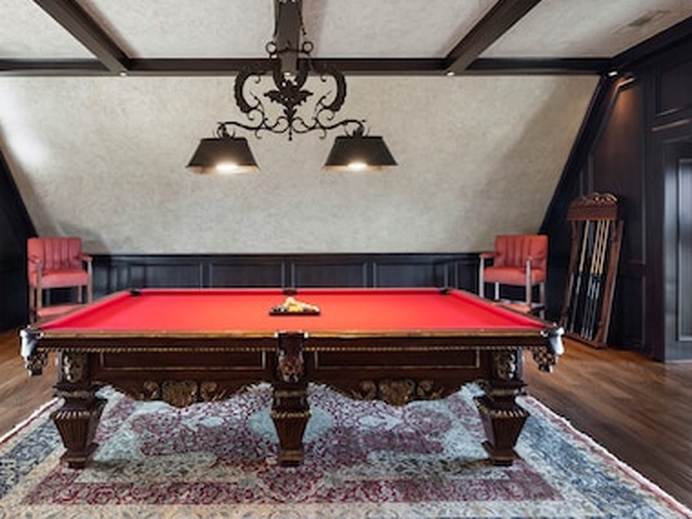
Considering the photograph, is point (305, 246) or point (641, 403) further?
point (305, 246)

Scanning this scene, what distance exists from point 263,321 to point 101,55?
2.81 m

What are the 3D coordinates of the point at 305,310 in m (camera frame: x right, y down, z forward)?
(-0.26, 0.29, 2.89)

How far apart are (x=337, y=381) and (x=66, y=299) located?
508 cm

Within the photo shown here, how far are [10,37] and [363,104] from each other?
3340 millimetres

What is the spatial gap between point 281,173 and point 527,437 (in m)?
3.67

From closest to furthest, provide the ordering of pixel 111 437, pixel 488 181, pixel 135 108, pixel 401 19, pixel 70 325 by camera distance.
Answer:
pixel 70 325
pixel 111 437
pixel 401 19
pixel 135 108
pixel 488 181

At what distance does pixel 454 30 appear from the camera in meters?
3.92

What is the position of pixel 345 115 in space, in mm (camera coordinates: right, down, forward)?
(-36, -1588, 5223)

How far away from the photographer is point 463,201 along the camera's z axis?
6.17 meters

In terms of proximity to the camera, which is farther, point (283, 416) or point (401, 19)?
point (401, 19)

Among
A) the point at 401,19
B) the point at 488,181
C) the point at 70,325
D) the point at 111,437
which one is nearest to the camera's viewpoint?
the point at 70,325

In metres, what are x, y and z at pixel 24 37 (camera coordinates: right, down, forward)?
(-2.72, -1.88, 3.65)

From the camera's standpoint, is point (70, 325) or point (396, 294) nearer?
point (70, 325)

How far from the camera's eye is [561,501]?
97.5 inches

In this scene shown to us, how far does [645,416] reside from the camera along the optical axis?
357 cm

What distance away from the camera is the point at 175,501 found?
228cm

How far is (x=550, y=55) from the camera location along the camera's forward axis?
4769 mm

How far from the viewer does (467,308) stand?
3.27 meters

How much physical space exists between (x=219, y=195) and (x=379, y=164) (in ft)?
11.3

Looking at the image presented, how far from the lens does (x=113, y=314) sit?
2908mm

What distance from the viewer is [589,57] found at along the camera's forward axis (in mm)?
4917

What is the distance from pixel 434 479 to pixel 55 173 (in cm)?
516
